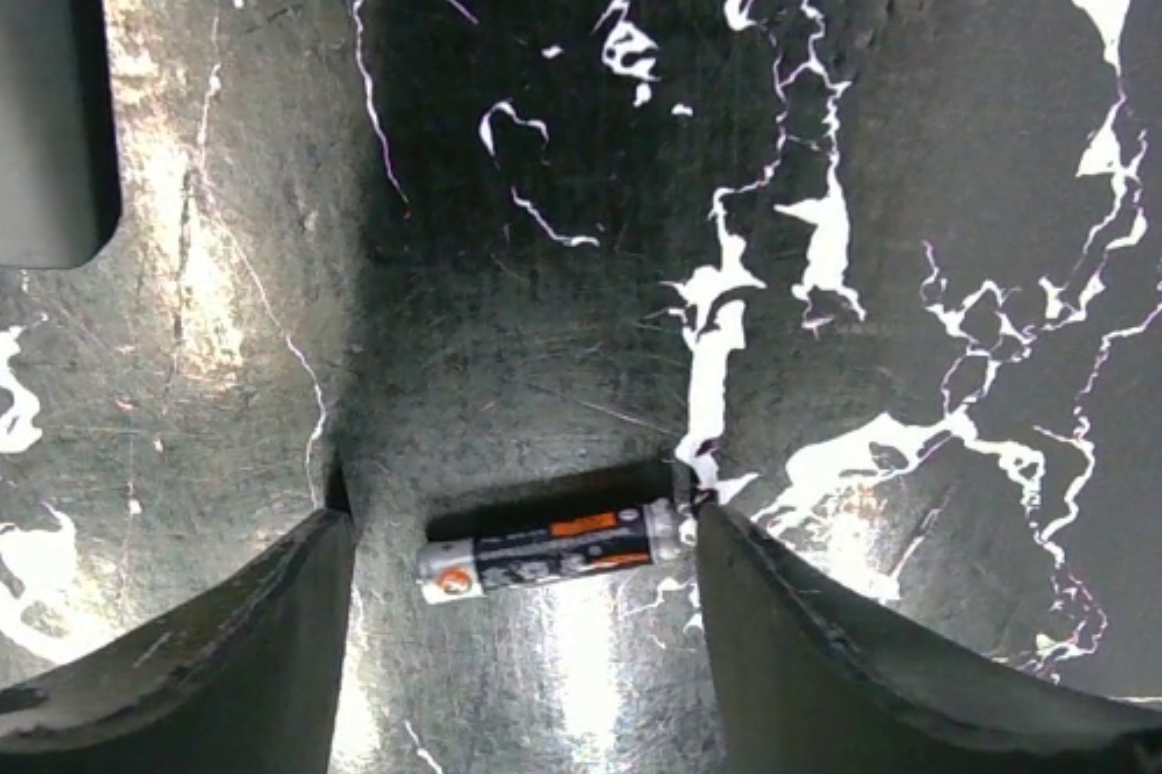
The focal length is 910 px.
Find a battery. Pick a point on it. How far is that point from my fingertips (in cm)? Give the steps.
Where the fingertips would meet: at (532, 531), depth ≈ 14.9 cm
Battery: at (635, 535), depth ≈ 14.9 cm
Ahead = object depth − fingertip depth = 14.9 − 14.9 = 0.0 cm
Right of the fingertips ≈ 1.7 cm
Down from the fingertips ≈ 0.1 cm
Distance = √(ahead² + right² + down²) = √(0.0² + 1.7² + 0.1²) = 1.7 cm
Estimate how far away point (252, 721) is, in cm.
8.7
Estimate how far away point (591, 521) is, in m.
0.15
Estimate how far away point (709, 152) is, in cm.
11.6
